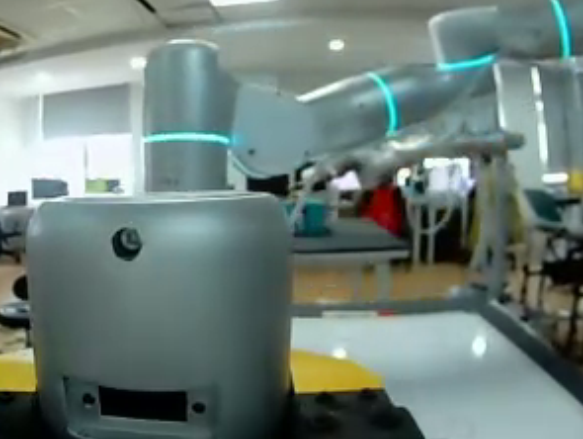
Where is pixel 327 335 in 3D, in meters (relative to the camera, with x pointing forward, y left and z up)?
(0.686, -0.066, -0.192)

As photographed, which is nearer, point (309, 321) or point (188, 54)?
point (188, 54)

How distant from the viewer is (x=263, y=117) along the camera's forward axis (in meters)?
0.512

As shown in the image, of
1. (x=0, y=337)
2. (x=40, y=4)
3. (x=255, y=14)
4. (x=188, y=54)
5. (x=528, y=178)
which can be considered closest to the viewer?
(x=188, y=54)

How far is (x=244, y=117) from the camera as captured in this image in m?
0.503

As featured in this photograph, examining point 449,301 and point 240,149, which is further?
point 449,301

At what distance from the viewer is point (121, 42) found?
380.0 centimetres

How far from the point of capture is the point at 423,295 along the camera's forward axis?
3.369 metres

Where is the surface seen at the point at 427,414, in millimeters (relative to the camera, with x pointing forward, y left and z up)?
(421, -165, -216)

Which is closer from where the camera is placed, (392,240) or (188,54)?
(188,54)

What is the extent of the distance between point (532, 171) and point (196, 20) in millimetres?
4150

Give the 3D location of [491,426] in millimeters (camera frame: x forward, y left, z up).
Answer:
(375, -229, -220)

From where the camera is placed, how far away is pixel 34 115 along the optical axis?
16.495ft

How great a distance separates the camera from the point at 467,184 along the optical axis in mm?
4220

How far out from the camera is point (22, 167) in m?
5.055

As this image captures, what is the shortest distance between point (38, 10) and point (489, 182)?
3.795m

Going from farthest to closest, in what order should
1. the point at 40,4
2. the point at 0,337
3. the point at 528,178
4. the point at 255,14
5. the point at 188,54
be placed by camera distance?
the point at 528,178
the point at 255,14
the point at 40,4
the point at 0,337
the point at 188,54

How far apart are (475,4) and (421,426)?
420.4 centimetres

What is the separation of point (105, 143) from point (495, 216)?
15.280 feet

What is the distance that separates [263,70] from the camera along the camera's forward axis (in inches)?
196.01

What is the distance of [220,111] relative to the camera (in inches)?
18.05

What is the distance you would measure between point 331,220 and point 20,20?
3.260 m

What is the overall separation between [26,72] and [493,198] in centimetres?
500.7
